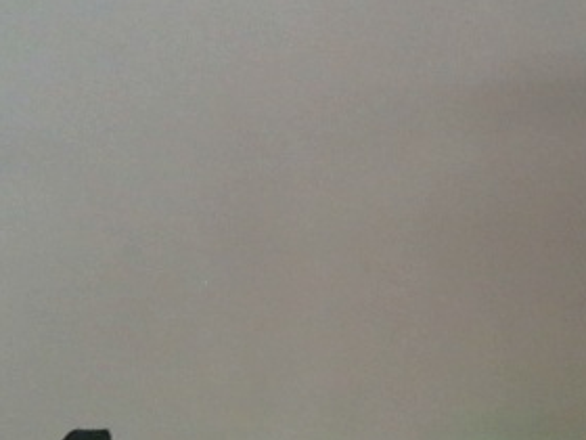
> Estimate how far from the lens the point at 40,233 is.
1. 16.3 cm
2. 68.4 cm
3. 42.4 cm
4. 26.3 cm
2. 68.4 cm
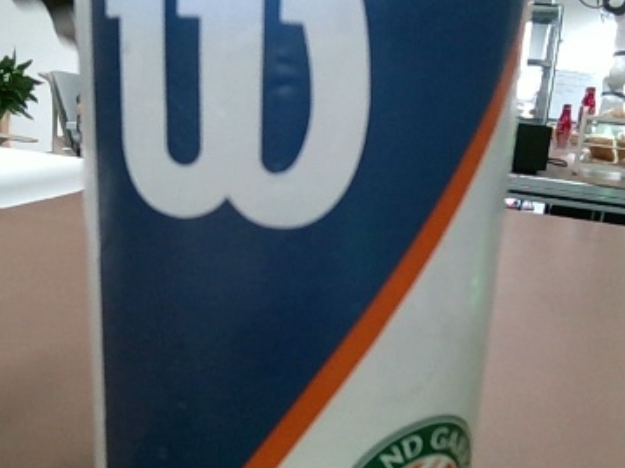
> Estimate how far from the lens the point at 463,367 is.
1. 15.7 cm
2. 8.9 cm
2. 8.9 cm
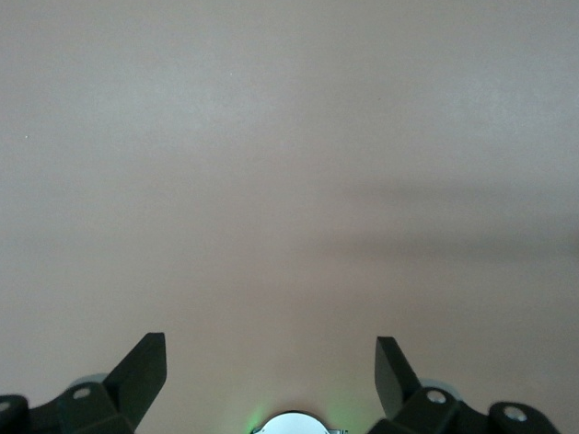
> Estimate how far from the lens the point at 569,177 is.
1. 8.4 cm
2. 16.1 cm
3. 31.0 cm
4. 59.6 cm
4. 59.6 cm
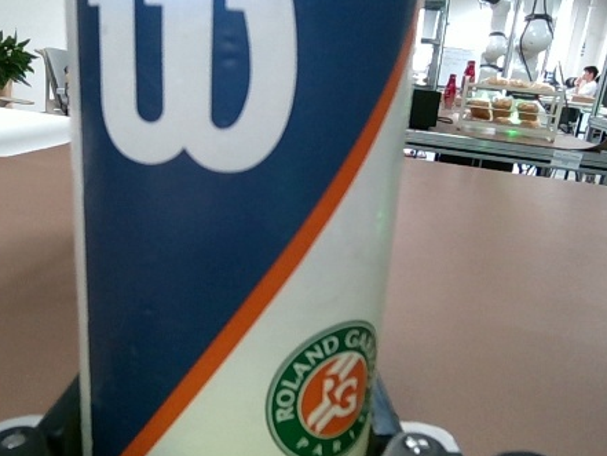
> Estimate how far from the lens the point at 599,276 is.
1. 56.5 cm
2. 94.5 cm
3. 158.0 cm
1. 56.5 cm
